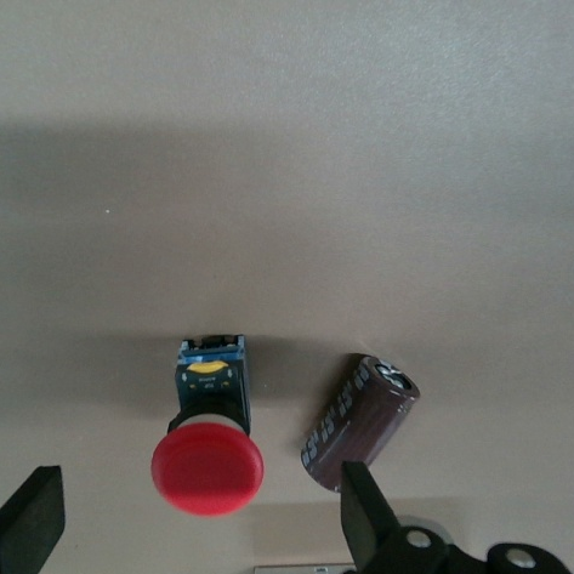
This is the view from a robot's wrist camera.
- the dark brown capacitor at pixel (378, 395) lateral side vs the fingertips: right
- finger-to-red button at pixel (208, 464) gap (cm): 0.9
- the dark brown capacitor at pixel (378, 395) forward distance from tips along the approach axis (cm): 4.3
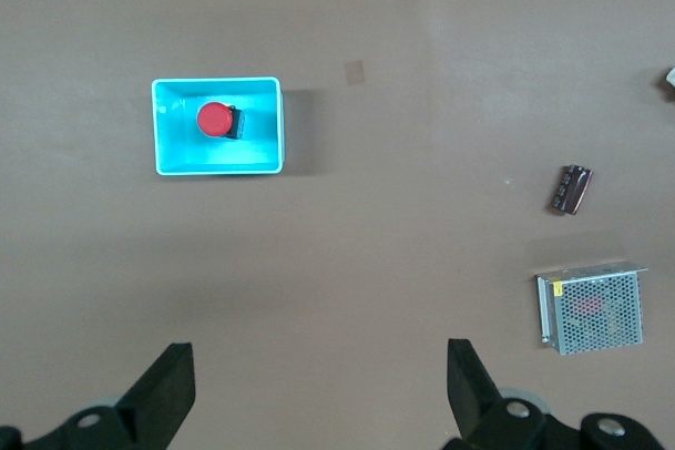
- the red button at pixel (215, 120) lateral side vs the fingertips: left
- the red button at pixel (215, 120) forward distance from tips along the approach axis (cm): 31.7
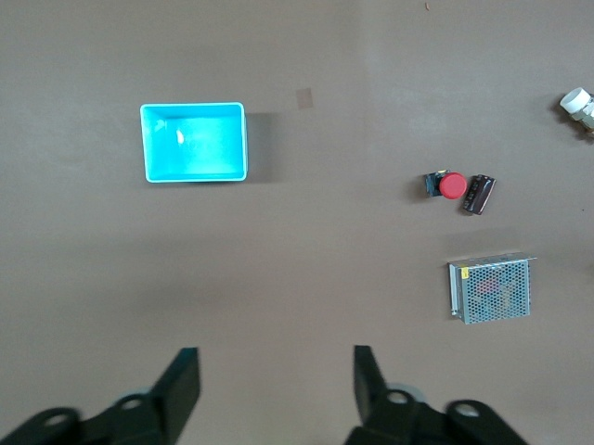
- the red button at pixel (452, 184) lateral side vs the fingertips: right
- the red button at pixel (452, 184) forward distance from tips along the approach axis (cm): 35.8
